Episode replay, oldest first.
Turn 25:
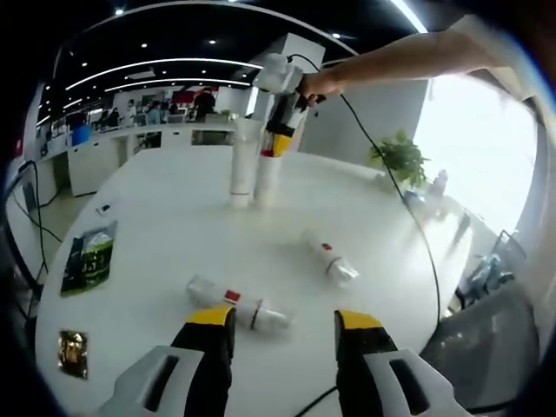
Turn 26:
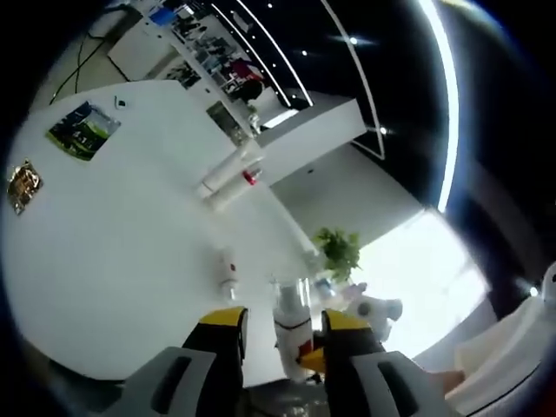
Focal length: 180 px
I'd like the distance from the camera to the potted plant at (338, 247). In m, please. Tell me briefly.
It's roughly 1.133 metres from the lens.

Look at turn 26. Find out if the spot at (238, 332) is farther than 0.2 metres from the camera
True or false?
false

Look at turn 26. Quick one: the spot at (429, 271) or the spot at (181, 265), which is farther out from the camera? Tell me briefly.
It would be the spot at (429, 271).

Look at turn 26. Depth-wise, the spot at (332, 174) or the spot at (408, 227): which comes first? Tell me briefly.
the spot at (408, 227)

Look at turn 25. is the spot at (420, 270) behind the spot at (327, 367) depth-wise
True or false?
true

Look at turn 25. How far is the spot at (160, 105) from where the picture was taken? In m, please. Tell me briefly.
Roughly 2.858 metres from the viewpoint.

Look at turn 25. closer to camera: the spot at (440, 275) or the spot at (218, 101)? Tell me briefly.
The spot at (440, 275).

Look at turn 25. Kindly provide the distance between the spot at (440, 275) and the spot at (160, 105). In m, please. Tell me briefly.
Best guess: 5.190 metres.

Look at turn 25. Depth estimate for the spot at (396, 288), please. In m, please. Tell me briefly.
I'd say 0.271 metres.

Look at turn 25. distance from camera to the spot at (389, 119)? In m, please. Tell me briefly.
Roughly 1.962 metres from the viewpoint.

